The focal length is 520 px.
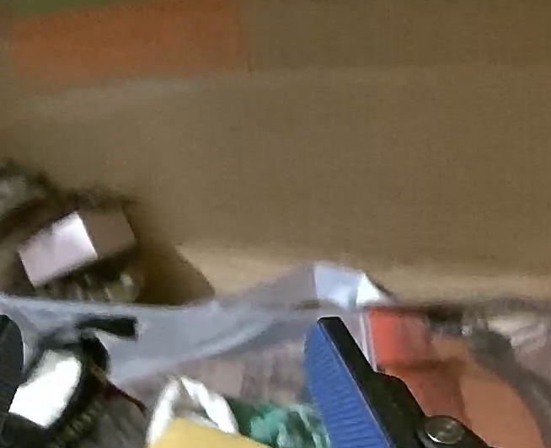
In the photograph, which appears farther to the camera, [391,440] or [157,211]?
[157,211]

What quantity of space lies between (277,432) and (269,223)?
0.649 ft

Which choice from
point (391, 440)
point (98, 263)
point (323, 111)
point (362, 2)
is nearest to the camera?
point (391, 440)

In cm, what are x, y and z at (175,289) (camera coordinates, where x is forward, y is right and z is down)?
(46.0, -8.9, 5.9)

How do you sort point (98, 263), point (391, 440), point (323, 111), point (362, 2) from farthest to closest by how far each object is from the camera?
1. point (98, 263)
2. point (323, 111)
3. point (362, 2)
4. point (391, 440)

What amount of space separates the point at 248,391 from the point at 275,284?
0.292 ft

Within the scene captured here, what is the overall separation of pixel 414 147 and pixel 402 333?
0.480 feet

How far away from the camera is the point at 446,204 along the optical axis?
378mm

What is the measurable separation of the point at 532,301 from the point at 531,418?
4.40 inches

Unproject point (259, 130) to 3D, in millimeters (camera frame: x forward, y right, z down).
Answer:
(383, -11, -69)

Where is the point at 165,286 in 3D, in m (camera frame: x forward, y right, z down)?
(0.460, -0.098, 0.057)

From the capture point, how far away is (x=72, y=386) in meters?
0.236

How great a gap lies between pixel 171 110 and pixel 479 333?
0.310 m

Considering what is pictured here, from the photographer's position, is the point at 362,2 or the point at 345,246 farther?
the point at 345,246

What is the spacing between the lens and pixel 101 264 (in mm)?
402

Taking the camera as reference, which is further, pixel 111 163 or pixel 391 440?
pixel 111 163

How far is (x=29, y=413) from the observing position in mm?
235

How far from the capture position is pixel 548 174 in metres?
0.350

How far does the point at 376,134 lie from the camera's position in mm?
367

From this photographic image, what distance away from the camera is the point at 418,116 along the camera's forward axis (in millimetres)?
355

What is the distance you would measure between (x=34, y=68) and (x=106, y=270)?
0.601ft

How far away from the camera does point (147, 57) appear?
37.3 centimetres

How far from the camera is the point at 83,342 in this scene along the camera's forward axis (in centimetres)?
25.5
